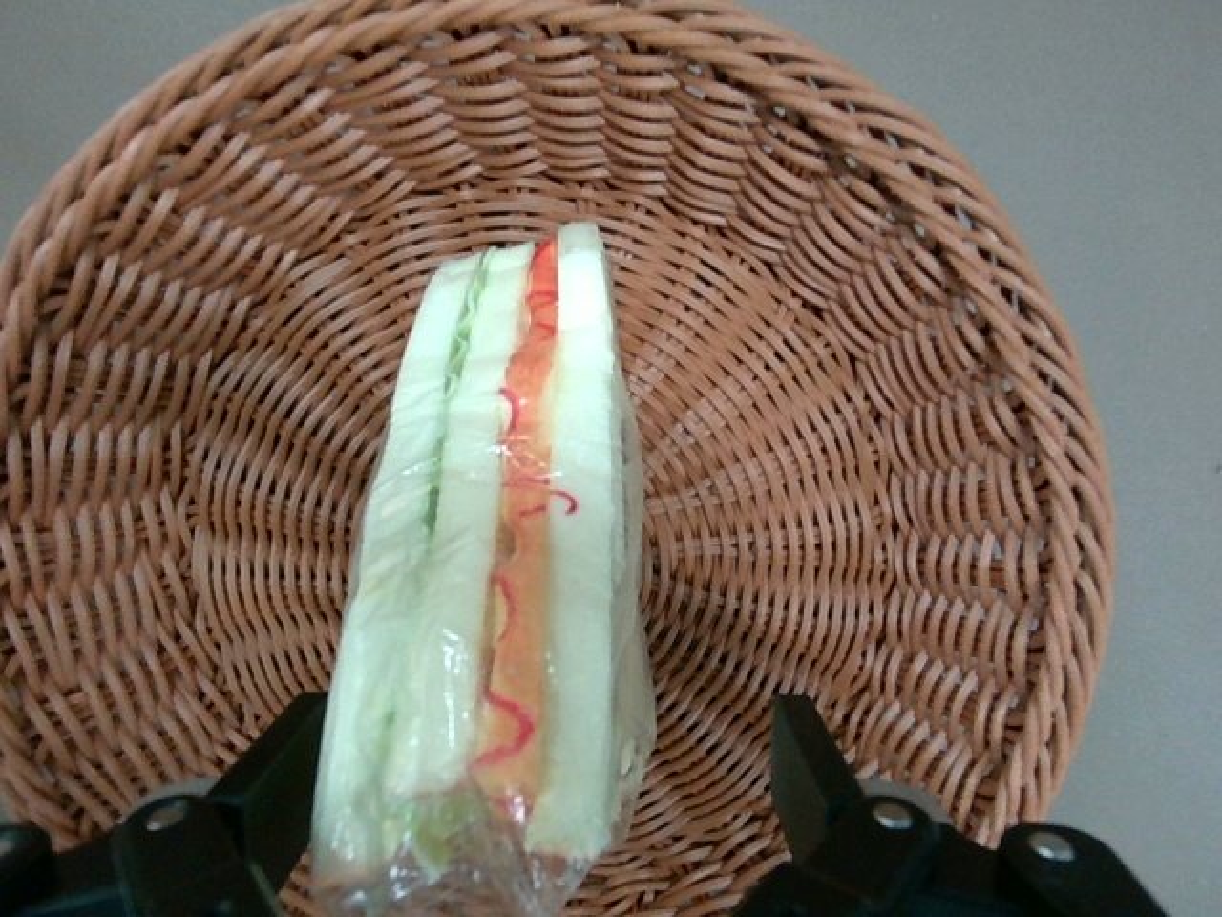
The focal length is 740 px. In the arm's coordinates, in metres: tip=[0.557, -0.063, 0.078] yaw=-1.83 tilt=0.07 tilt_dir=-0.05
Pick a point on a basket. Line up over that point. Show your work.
Basket: pixel (881, 507)
Where the gripper would land: (561, 705)
Offset right in the picture: about 0.091 m
Offset up in the picture: about 0.034 m
Picture right, in the arm's axes = (cos(yaw), sin(yaw)) = (cos(-1.83), sin(-1.83)) = (-0.256, -0.967)
Picture up, in the arm's axes = (-sin(yaw), cos(yaw)) = (0.967, -0.256)
Move = offset right * picture right + offset up * picture up = 0.091 * (-0.256, -0.967) + 0.034 * (0.967, -0.256) = (0.010, -0.097) m
Goal = tip + move = (0.557, -0.063) + (0.010, -0.097) = (0.567, -0.160) m
Length of the move = sqrt(0.010^2 + (-0.097)^2) = 0.098 m
Lined up before the move (within 0.02 m)? 0.098 >= 0.02, so no
